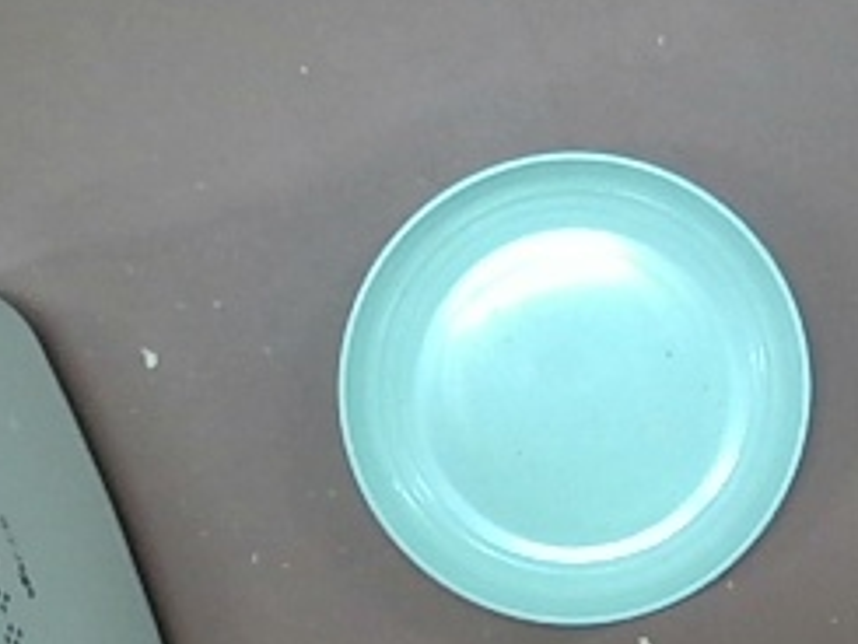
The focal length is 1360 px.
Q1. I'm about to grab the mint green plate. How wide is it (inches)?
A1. 7.7 inches

